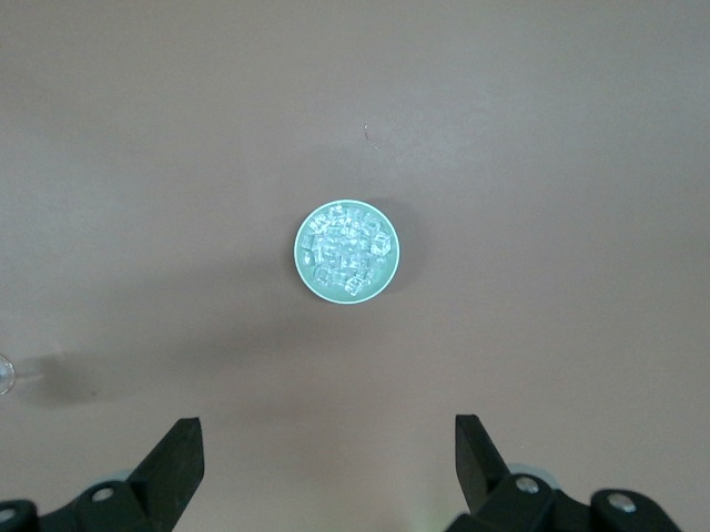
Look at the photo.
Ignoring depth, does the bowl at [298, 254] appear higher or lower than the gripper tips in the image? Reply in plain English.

In the image, the bowl at [298, 254] appears higher than the gripper tips.

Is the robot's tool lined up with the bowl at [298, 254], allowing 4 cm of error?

no

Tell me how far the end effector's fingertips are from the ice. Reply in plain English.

About 41.6 cm from the ice.

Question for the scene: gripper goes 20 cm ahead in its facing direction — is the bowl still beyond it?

yes

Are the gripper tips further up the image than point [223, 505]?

Yes.

